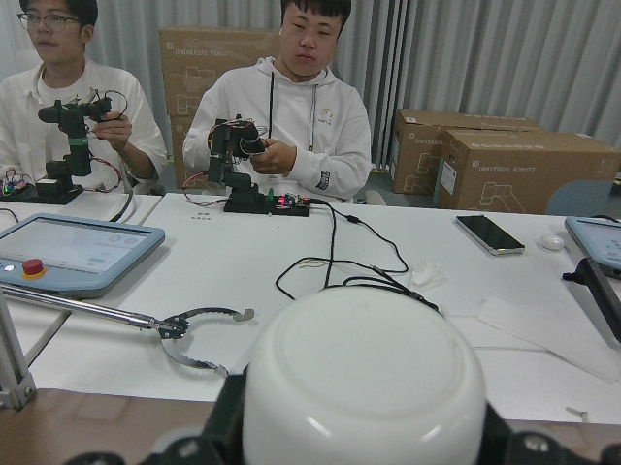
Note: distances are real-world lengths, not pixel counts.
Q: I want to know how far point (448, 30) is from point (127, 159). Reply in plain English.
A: Straight line: 245 cm.
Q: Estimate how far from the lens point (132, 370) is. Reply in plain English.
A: About 61 cm.
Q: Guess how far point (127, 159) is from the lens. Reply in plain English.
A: Estimated at 133 cm.
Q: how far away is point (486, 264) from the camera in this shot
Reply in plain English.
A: The camera is 89 cm from point (486, 264).
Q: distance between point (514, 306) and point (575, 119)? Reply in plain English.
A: Just about 302 cm.
